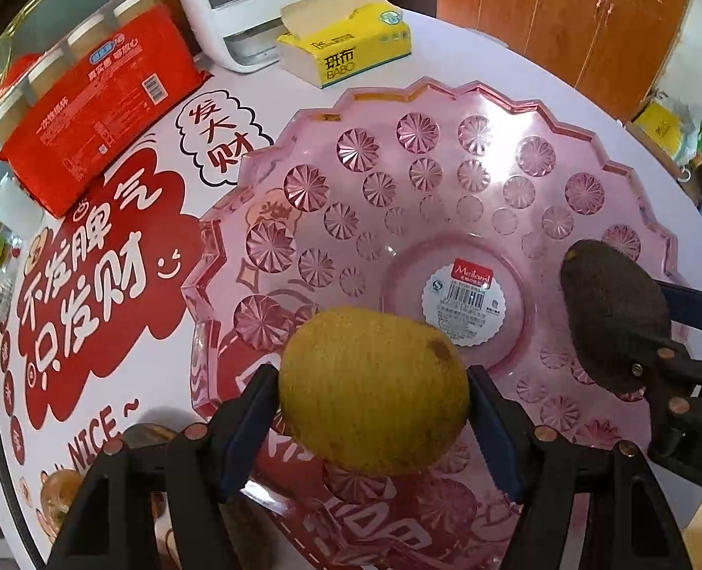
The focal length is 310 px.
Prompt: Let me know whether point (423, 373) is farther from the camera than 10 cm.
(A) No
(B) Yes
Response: (A) No

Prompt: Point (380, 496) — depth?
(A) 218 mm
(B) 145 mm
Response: (B) 145 mm

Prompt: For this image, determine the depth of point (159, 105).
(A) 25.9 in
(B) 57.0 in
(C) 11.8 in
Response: (C) 11.8 in

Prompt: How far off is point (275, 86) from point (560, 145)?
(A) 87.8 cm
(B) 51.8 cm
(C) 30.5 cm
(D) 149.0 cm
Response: (C) 30.5 cm

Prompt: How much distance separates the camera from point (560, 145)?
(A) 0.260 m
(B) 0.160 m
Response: (B) 0.160 m

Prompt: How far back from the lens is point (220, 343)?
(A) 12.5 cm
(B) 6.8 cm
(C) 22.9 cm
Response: (A) 12.5 cm

